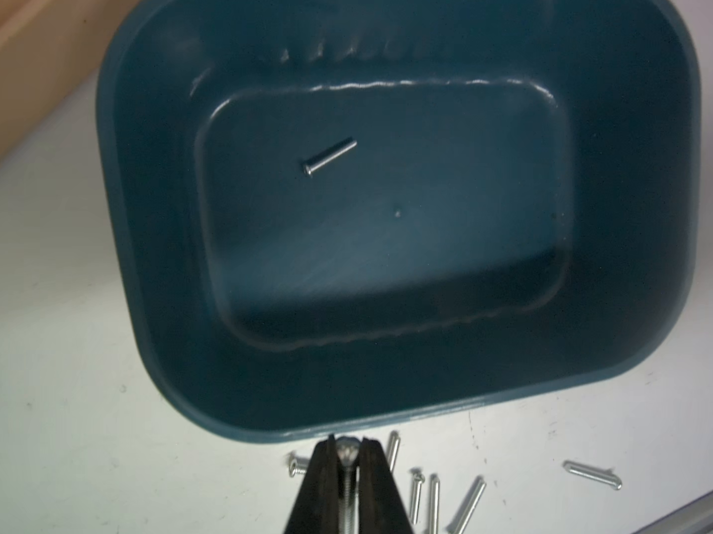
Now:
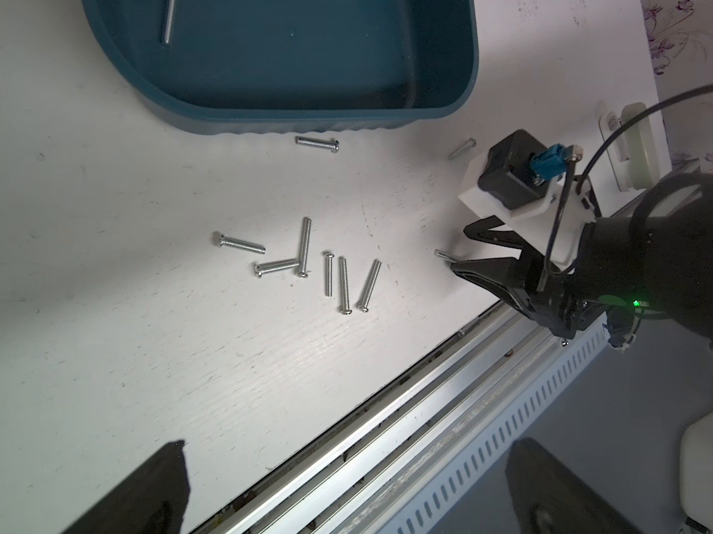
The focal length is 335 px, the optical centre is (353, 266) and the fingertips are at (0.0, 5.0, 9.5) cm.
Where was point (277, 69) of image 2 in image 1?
[375, 261]
